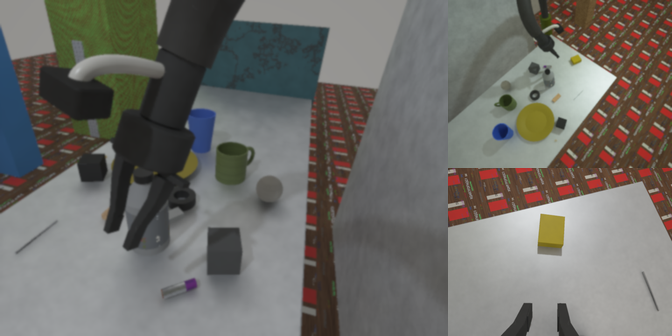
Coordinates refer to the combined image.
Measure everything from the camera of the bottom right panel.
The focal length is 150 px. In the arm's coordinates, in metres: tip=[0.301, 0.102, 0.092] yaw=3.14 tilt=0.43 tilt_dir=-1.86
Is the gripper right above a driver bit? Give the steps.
Driver bit: pixel (650, 290)
Where the gripper would land: (540, 298)
Gap right in the image ≈ 0.230 m
Gap up in the image ≈ 0.015 m
Image right, in the arm's axes = (cos(yaw), sin(yaw)) = (cos(3.14), sin(3.14)) = (-1.000, 0.002)
Image up, in the arm's axes = (-sin(yaw), cos(yaw)) = (-0.002, -1.000)
Move = gap right × image right + gap up × image up = 0.230 × (-1.000, 0.002) + 0.015 × (-0.002, -1.000) = (-0.230, -0.015) m
Target = tip + move = (0.301, 0.102) + (-0.230, -0.015) = (0.071, 0.087) m
Length of the move = √((-0.230)² + (-0.015)²) = 0.230 m
Lined up (within 0.02 m)? 0.230 ≥ 0.02, so no
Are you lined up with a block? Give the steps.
Block: pixel (551, 231)
Where the gripper would land: (540, 298)
Gap right in the image ≈ 0.014 m
Gap up in the image ≈ 0.125 m
Image right, in the arm's axes = (cos(yaw), sin(yaw)) = (cos(3.14), sin(3.14)) = (-1.000, 0.002)
Image up, in the arm's axes = (-sin(yaw), cos(yaw)) = (-0.002, -1.000)
Move = gap right × image right + gap up × image up = 0.014 × (-1.000, 0.002) + 0.125 × (-0.002, -1.000) = (-0.014, -0.125) m
Target = tip + move = (0.301, 0.102) + (-0.014, -0.125) = (0.287, -0.023) m
Length of the move = √((-0.014)² + (-0.125)²) = 0.126 m
Lined up (within 0.02 m)? 0.126 ≥ 0.02, so no
